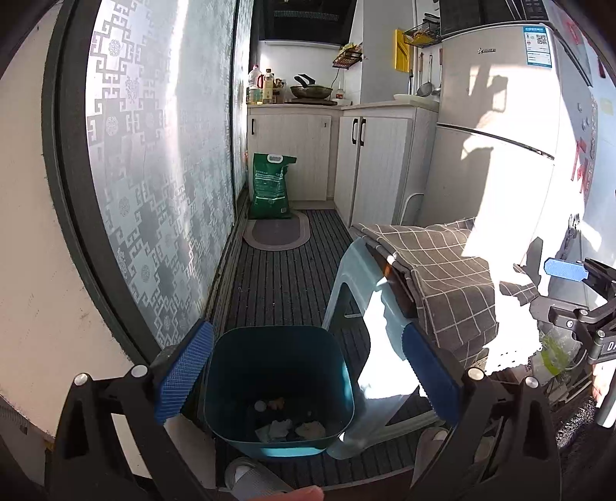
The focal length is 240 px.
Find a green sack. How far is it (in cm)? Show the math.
Pixel: (270, 202)
Edge pixels: (271, 218), (275, 154)
Size in the image = sqrt((275 - 271)^2 + (218 - 154)^2) = 64 px
True size ≈ 41.4 cm
Depth = focal length * true size / size in the image = 240 * 41.4 / 64 = 155.2 cm
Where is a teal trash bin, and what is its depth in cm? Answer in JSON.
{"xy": [296, 364], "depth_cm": 47.4}
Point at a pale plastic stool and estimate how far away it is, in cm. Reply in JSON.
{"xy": [388, 380], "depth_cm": 27.0}
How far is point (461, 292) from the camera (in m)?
0.246
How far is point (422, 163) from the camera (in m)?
0.642
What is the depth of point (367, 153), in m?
0.959
